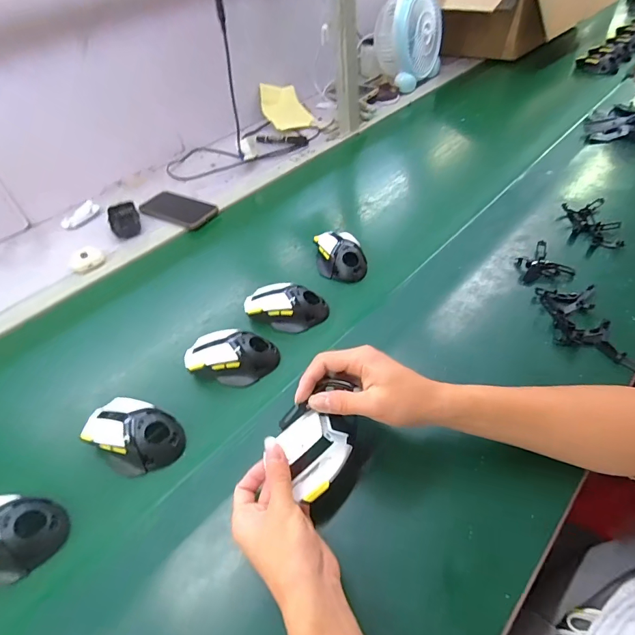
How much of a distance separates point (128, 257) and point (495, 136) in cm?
95.3

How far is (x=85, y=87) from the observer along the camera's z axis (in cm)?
81.8

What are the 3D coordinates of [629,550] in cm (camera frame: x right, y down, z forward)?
(33.4, 24.9, 42.7)

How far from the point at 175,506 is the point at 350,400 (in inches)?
8.43

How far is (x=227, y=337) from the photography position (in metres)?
0.512

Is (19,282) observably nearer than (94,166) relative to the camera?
Yes

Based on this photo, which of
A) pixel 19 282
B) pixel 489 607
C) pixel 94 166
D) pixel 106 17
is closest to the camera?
pixel 489 607

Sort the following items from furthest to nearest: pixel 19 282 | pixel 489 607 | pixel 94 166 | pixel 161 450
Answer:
1. pixel 94 166
2. pixel 19 282
3. pixel 161 450
4. pixel 489 607

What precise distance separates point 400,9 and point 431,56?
0.135 metres

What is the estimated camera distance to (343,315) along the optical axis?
1.048 meters

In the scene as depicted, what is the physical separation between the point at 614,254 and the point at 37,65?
1052 mm

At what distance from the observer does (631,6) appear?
133.7 cm

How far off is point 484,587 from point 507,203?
571 mm

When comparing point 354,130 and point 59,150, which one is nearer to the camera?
point 59,150

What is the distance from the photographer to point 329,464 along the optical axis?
0.375m

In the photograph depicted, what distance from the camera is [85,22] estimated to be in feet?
2.470

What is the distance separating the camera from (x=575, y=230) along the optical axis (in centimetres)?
63.3

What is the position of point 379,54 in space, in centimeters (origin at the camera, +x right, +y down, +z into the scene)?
(16.8, -70.8, 107.6)

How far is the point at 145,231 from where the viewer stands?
29.20 inches

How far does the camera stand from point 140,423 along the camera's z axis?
0.439 meters

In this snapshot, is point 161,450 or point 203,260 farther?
point 203,260

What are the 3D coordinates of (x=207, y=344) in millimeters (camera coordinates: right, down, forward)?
(-141, 35, 512)

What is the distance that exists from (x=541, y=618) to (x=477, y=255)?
0.471 metres
